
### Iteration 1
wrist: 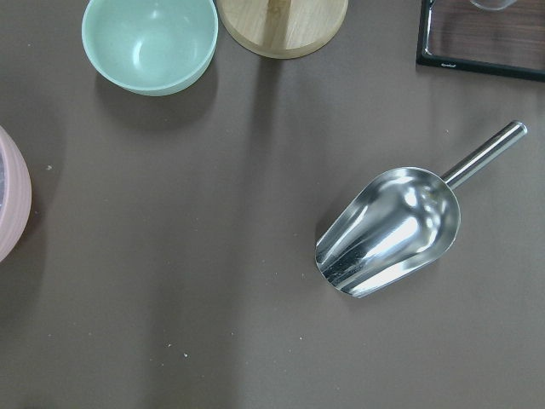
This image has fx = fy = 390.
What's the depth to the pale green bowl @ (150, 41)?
43.8 cm

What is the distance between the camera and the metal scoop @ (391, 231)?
39.9 cm


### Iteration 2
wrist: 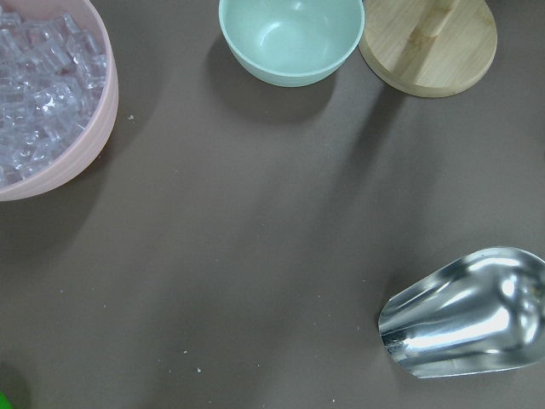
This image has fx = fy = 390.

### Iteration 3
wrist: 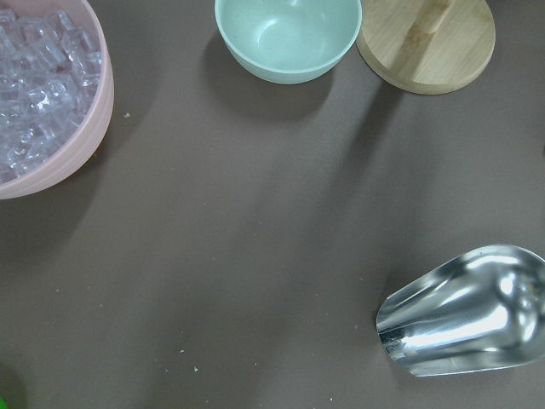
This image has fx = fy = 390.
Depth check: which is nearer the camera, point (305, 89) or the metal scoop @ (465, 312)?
the metal scoop @ (465, 312)

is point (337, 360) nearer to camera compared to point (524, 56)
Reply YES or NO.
YES

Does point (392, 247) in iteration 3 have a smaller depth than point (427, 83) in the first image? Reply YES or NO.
YES

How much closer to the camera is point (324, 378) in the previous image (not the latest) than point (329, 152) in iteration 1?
8.8 cm


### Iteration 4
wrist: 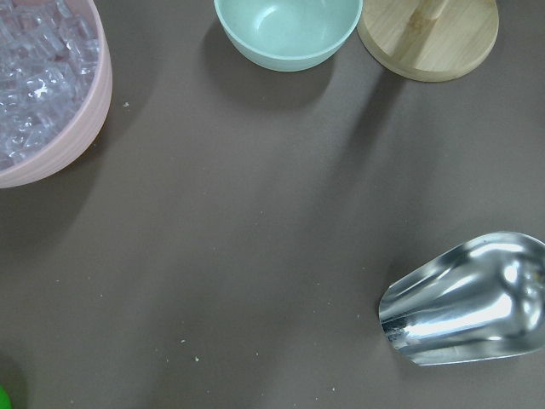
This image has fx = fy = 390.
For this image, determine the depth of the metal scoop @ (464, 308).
33.3 cm

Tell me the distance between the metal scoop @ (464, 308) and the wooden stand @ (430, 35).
27.0 cm

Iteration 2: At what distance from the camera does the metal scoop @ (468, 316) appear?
33.9 cm

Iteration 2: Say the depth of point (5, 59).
35.1 cm

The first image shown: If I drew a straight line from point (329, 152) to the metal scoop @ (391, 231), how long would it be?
10.6 cm

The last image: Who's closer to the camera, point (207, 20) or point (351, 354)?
point (351, 354)

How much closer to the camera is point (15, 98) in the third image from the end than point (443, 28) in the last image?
6.1 cm

